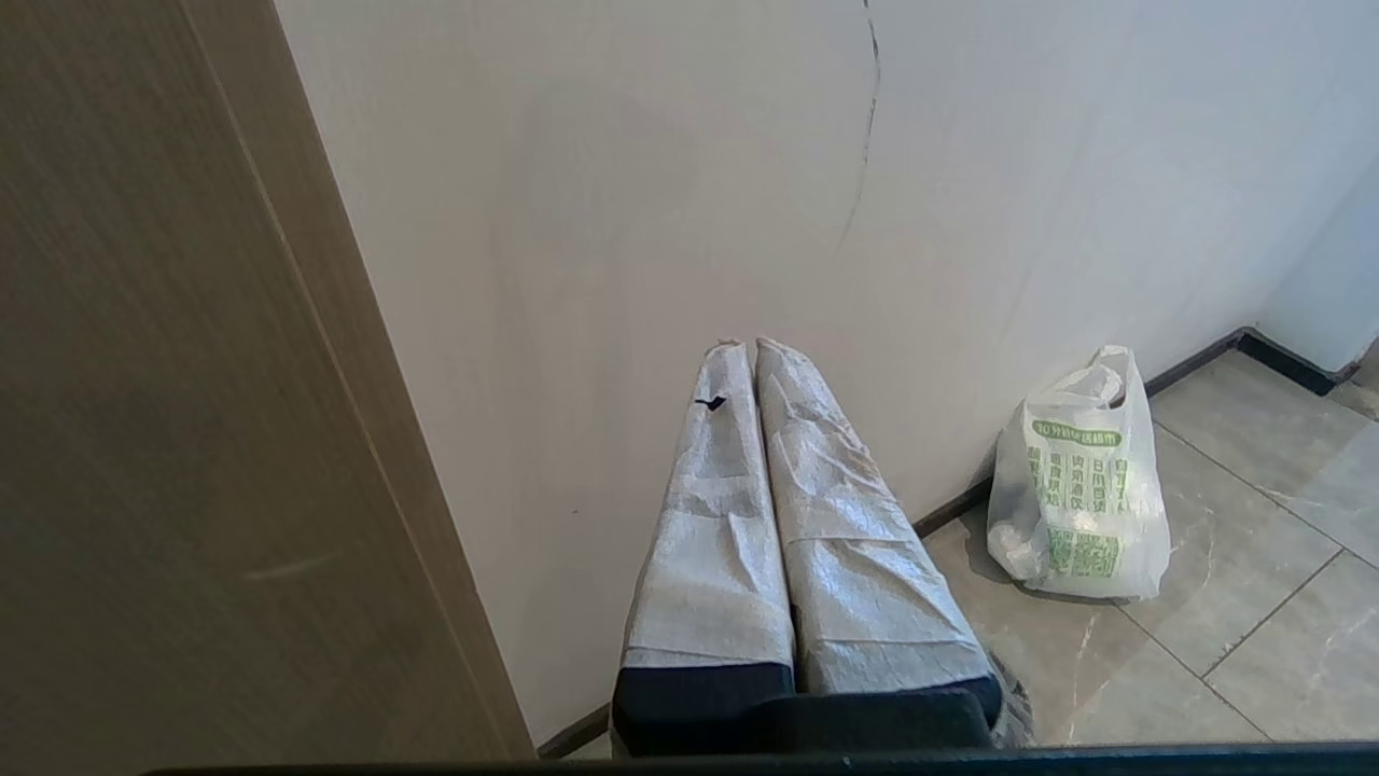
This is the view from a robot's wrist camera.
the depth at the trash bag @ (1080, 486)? From where the picture was taken, the trash bag @ (1080, 486) is about 97.9 cm away.
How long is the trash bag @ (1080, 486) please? At its longest, the trash bag @ (1080, 486) measures roughly 31.6 cm.
